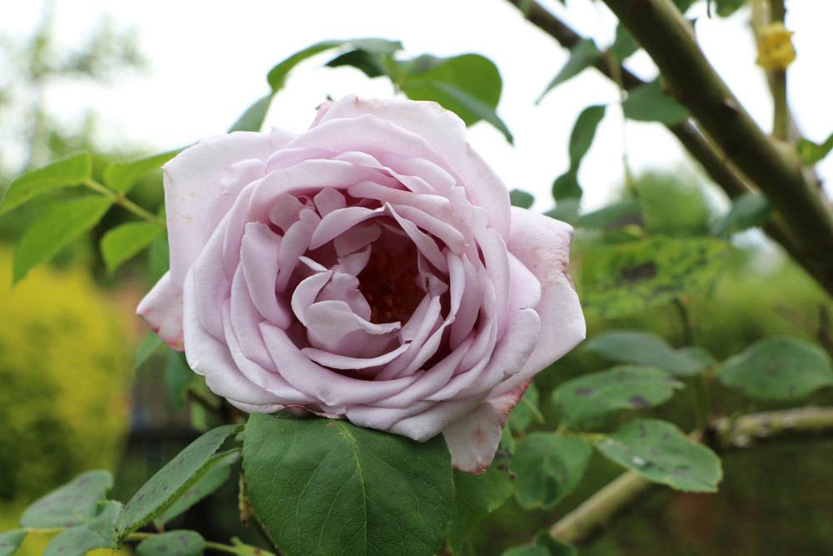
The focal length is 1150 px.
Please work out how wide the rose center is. 1.4 centimetres.
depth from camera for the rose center 23.5 centimetres.
